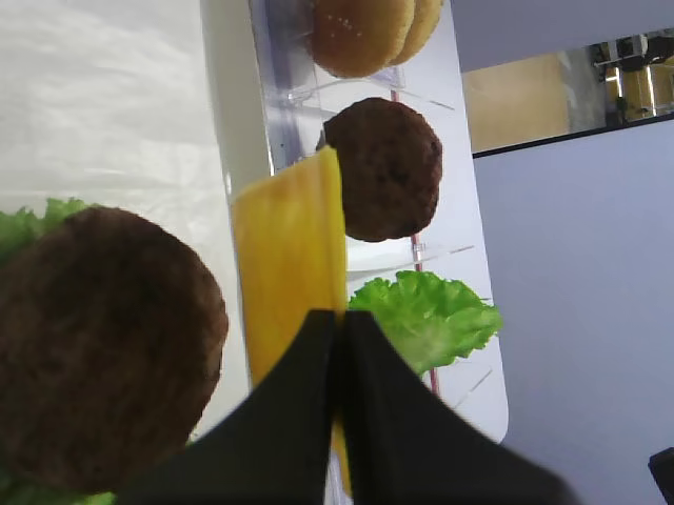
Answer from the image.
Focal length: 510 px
From the camera, how far is the surface at (x=643, y=392)?
A) 105.5 cm
B) 164.4 cm
=> B) 164.4 cm
From the camera, how far is the surface at (x=182, y=82)?
A) 46.1 cm
B) 26.4 cm
=> B) 26.4 cm
From the camera, how far is the patty at (x=100, y=348)?
A) 10.5 cm
B) 17.0 cm
=> B) 17.0 cm
From the camera, how far is the surface at (x=234, y=133)?
A) 28.1 cm
B) 112.1 cm
C) 44.6 cm
D) 70.7 cm
=> A) 28.1 cm
From the camera, how far is the surface at (x=253, y=143)?
A) 14.0 cm
B) 27.9 cm
=> B) 27.9 cm
From the camera, how far is the surface at (x=614, y=20)?
A) 183.4 cm
B) 85.6 cm
C) 393.0 cm
D) 842.3 cm
=> B) 85.6 cm
